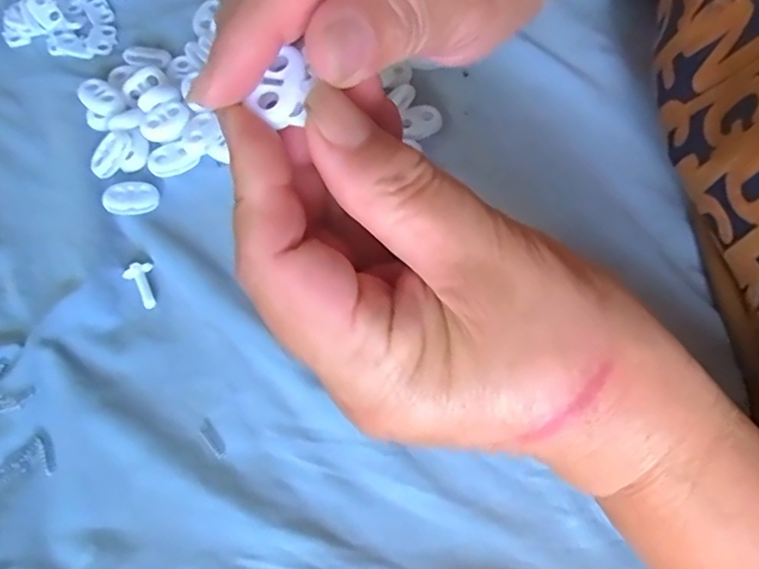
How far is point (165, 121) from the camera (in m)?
0.27
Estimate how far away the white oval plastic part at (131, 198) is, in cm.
25.8
